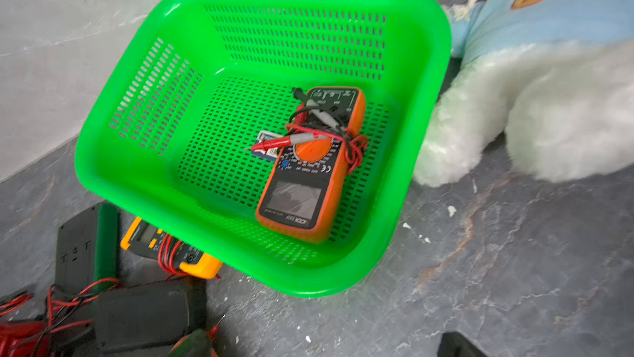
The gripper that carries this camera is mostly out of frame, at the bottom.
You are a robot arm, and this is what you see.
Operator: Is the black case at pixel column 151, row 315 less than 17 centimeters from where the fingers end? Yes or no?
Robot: No.
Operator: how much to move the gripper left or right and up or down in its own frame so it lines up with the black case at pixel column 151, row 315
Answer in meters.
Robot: 0.195 meters left / 0.127 meters down.
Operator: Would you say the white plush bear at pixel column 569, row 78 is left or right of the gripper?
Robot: Right.
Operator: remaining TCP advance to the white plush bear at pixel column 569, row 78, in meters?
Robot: 0.082 meters.
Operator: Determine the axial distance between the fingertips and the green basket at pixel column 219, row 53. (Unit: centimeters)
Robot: 35.2 centimeters.
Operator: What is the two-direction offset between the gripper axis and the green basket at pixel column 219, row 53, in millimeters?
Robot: 169 millimeters left / 117 millimeters up.
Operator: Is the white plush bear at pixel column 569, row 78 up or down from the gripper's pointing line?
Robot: Up.
